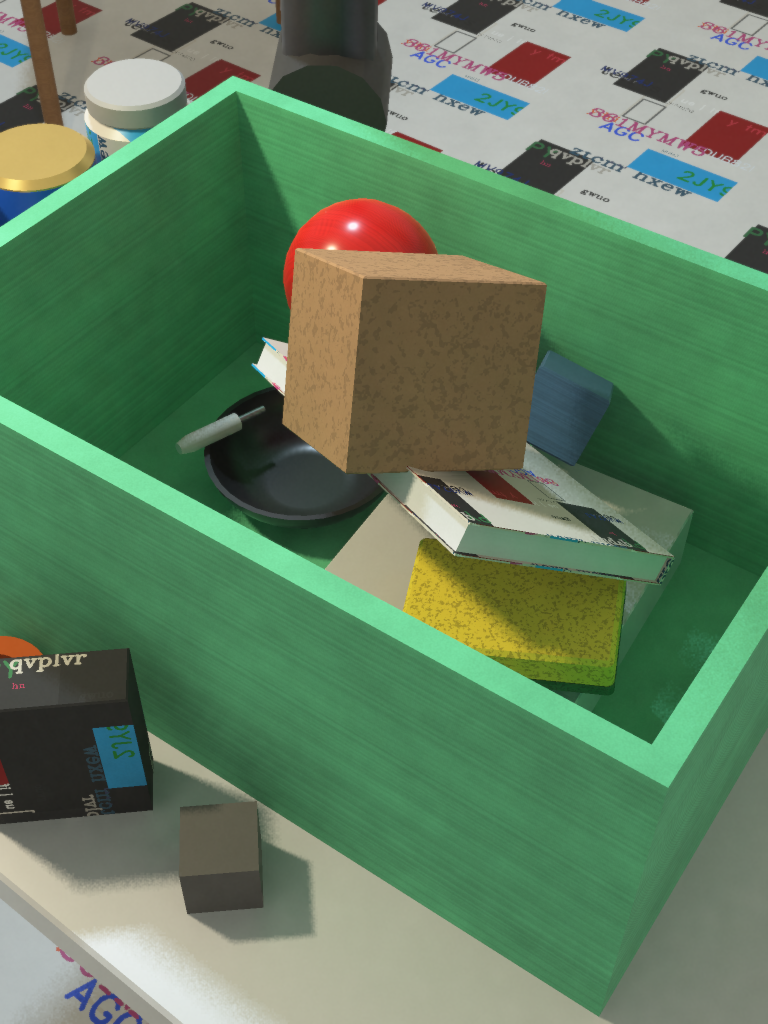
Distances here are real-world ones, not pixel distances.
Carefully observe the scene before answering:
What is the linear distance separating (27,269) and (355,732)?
0.896 ft

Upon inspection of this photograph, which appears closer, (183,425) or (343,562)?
(343,562)

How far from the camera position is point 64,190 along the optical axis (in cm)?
62.5

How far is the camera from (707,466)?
0.658 m

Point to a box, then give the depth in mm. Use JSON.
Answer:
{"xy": [411, 360], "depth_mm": 507}

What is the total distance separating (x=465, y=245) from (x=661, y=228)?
137.1 centimetres

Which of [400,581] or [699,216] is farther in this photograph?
[699,216]

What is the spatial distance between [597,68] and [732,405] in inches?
71.09

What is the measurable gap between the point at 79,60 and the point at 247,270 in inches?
66.91

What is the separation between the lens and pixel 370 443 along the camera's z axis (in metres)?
0.511

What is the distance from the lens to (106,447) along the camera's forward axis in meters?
0.726

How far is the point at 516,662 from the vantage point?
0.562m

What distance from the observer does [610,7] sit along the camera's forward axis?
2428 mm

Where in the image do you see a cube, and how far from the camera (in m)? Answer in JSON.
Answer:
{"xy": [221, 857], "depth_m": 0.540}

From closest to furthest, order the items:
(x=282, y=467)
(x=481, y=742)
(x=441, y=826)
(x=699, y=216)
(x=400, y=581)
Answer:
(x=481, y=742) → (x=441, y=826) → (x=400, y=581) → (x=282, y=467) → (x=699, y=216)

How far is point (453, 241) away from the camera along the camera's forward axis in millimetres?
665

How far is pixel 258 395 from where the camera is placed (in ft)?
2.407

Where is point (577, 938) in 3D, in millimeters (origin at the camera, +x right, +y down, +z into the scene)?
(73, 160, 499)

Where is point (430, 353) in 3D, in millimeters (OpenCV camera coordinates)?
(18, -61, 509)
